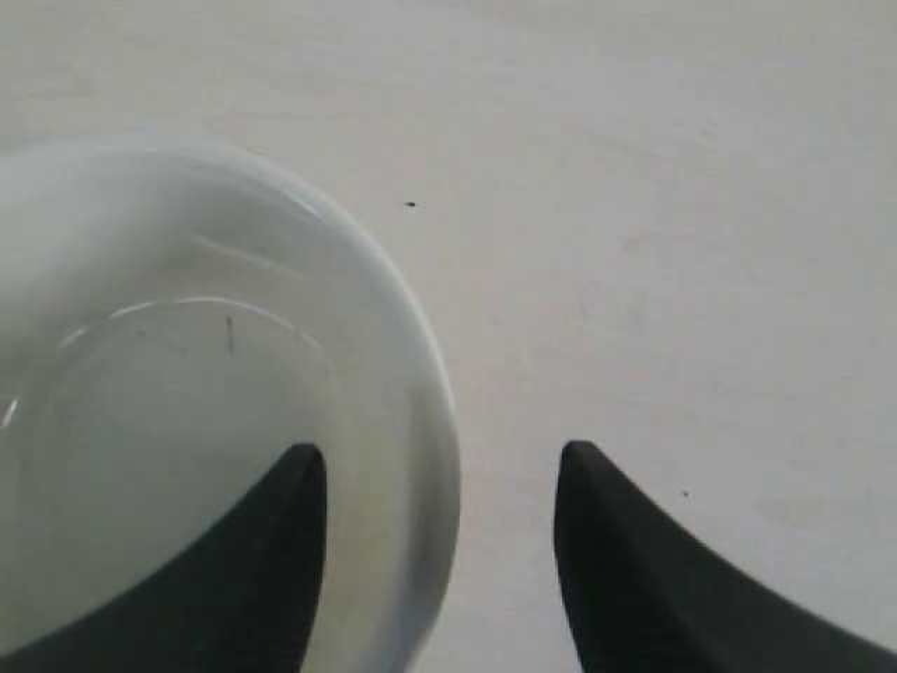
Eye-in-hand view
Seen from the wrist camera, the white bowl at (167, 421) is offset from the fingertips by 6.6 centimeters left.
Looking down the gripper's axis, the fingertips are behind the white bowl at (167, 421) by 4.7 centimeters.
